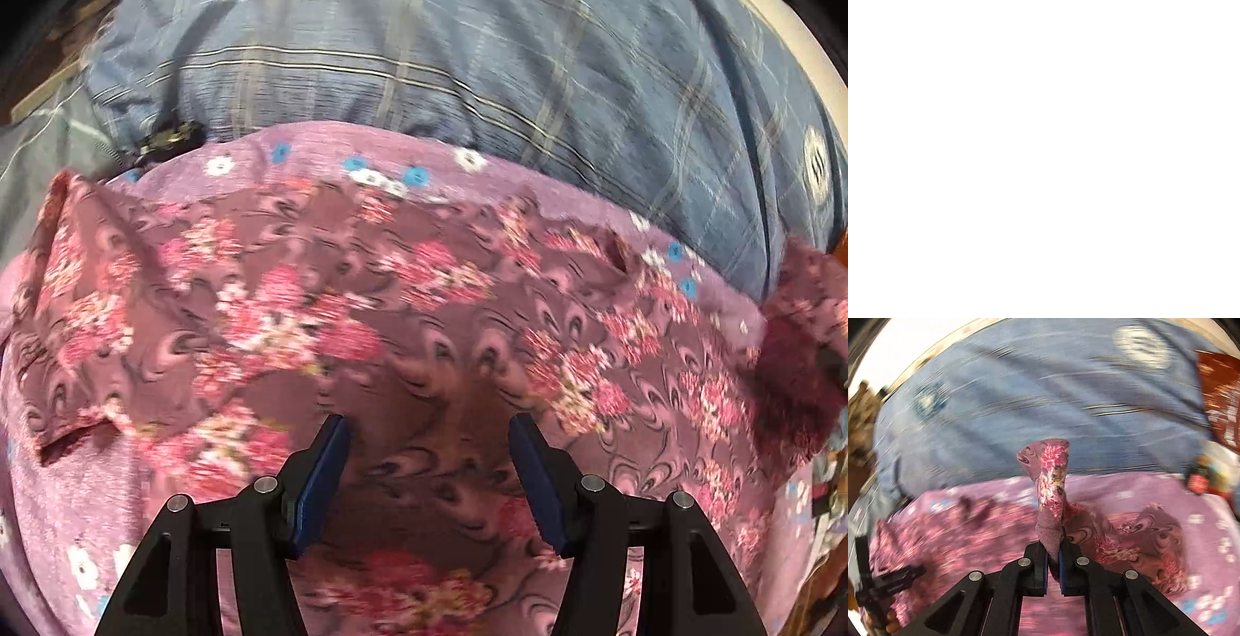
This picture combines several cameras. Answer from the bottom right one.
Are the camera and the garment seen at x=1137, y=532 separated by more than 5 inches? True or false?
True
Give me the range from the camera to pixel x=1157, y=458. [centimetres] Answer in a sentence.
The range from the camera to pixel x=1157, y=458 is 26.3 centimetres.
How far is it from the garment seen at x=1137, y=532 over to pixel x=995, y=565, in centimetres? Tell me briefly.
Straight-line distance, the garment seen at x=1137, y=532 to pixel x=995, y=565: 21.3 centimetres.
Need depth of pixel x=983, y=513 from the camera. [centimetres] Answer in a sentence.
The distance between the lens and pixel x=983, y=513 is 28.4 centimetres.
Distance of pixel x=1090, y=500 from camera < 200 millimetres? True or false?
False
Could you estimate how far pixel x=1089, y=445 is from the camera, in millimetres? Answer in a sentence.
The camera sees pixel x=1089, y=445 at a depth of 282 millimetres.
